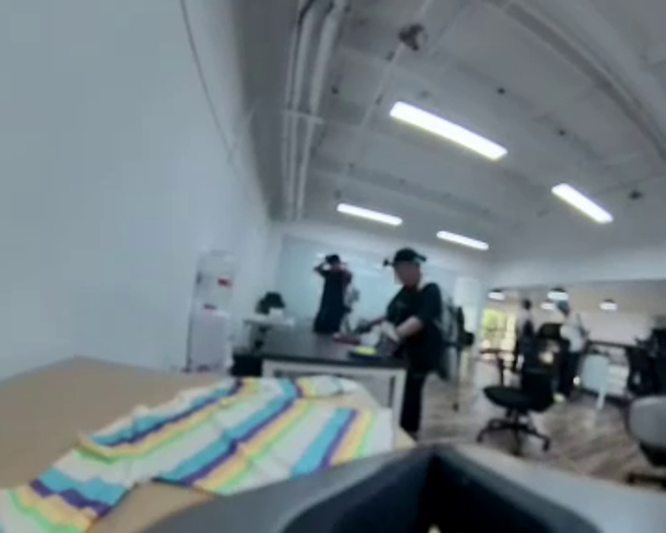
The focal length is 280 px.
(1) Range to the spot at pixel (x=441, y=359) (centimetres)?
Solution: Estimated at 186.4 cm.
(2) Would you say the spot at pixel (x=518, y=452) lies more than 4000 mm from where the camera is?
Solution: no
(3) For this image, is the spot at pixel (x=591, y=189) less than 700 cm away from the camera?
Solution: yes
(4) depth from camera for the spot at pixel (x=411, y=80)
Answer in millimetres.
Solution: 2913 mm.
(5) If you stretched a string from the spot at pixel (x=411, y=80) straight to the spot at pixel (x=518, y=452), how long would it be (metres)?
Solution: They're about 3.928 m apart.
